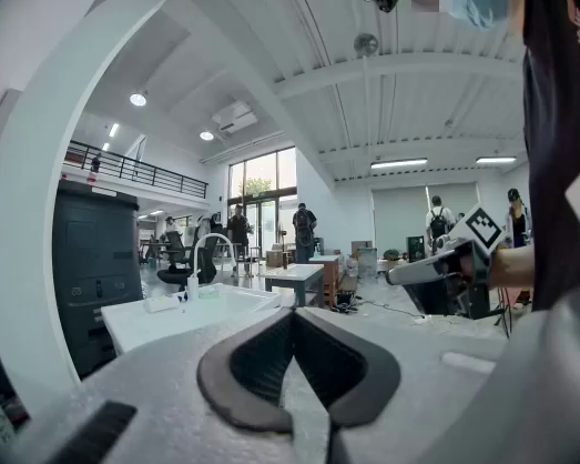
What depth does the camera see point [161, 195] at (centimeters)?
512.5 centimeters.

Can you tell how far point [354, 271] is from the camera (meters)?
4.321 meters.

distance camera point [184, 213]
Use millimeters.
6481 millimeters.

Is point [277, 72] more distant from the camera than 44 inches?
Yes.

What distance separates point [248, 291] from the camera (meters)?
0.944 meters.

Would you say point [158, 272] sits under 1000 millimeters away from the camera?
No.

